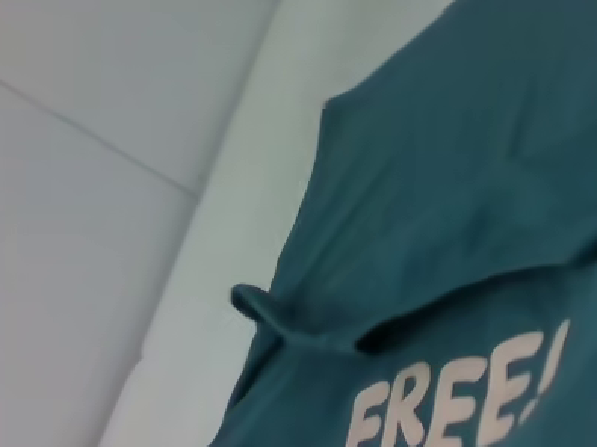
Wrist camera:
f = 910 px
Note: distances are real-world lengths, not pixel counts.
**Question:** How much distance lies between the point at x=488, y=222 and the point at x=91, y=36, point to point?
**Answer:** 0.758 m

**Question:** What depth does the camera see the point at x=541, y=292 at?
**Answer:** 0.436 m

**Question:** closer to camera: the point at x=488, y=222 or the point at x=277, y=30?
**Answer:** The point at x=488, y=222

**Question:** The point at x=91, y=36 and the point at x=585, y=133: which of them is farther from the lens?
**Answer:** The point at x=91, y=36

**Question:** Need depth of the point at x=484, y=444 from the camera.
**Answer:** 0.416 m

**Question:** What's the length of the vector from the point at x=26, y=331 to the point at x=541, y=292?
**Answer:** 0.686 m

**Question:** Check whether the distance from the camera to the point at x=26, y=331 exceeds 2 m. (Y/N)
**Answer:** N

